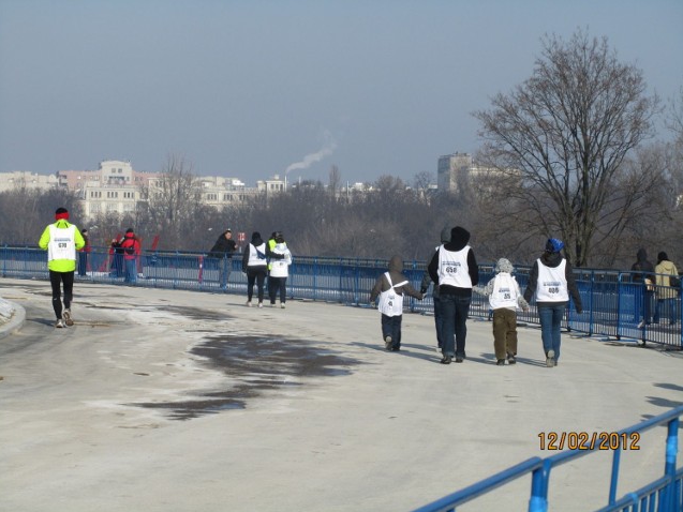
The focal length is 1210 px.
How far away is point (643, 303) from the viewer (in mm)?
22456

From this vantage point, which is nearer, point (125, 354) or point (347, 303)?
point (125, 354)

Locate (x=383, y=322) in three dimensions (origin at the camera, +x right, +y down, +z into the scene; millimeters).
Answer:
(663, 1062, 19141)

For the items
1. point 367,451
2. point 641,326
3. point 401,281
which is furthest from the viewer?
point 641,326

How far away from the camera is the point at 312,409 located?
1222cm

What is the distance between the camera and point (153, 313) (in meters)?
25.8

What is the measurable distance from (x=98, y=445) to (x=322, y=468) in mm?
1963

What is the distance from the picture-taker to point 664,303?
21628mm

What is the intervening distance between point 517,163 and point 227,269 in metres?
20.9

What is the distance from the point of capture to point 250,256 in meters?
29.0

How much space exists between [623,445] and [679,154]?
61.2 meters

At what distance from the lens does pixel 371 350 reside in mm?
19047

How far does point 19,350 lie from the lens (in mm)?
16998

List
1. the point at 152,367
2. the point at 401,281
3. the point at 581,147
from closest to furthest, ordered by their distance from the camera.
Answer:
1. the point at 152,367
2. the point at 401,281
3. the point at 581,147

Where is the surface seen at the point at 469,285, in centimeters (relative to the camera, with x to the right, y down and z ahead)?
(180, 42, 1708)

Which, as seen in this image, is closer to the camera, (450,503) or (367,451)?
(450,503)

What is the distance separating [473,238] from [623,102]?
899 cm

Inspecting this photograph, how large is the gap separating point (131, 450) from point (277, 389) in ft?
14.2

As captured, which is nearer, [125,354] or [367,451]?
[367,451]

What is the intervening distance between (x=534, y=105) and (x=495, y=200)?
4.52 m

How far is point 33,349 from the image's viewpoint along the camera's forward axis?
56.5ft

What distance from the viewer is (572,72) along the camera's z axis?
177 feet

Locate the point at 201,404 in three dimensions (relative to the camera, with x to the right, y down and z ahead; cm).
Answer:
(-143, 151, 1231)
